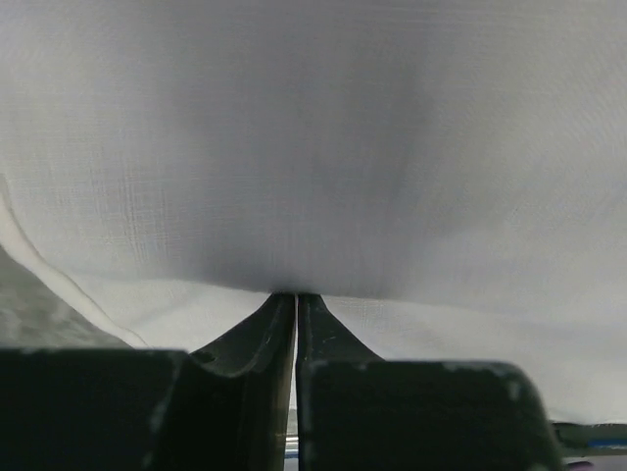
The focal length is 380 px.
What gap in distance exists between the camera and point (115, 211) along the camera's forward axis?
11.0 cm

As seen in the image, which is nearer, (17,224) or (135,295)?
(17,224)

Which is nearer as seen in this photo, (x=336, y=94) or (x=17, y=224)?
(x=336, y=94)

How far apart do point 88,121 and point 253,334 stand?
0.064 metres

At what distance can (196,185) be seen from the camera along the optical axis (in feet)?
0.344

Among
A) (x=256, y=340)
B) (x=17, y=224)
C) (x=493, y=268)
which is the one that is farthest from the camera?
(x=493, y=268)

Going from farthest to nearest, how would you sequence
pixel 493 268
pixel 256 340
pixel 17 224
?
pixel 493 268
pixel 17 224
pixel 256 340

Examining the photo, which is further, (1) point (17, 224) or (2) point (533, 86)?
(1) point (17, 224)

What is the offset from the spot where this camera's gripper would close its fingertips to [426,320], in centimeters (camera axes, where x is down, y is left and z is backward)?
(1.7, -5.4, -1.2)

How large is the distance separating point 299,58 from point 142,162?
0.160ft

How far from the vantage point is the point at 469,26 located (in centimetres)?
7.7

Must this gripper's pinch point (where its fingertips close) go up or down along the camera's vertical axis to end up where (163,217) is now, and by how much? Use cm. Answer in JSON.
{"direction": "up", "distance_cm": 2.4}

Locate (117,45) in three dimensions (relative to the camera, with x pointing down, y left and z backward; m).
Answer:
(-0.040, 0.040, -0.078)

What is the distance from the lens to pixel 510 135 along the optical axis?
9.7 cm

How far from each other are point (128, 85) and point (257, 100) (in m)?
0.028

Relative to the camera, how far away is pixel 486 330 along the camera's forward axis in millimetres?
171

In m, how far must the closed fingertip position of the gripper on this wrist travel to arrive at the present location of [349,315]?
0.025

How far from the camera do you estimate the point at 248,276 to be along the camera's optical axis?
133 millimetres

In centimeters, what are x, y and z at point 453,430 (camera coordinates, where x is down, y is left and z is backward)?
(1.5, -1.1, -3.0)

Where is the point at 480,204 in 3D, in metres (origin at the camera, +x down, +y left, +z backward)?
(-0.010, -0.050, -0.114)

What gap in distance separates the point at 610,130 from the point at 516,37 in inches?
1.58

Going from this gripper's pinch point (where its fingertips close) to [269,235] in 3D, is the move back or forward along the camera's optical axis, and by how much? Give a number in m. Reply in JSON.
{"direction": "back", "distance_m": 0.030}

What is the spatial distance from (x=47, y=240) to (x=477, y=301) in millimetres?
154

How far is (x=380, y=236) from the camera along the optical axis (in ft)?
0.400

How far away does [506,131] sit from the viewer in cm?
9.6

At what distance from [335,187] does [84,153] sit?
0.065 m

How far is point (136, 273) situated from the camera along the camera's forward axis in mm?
130
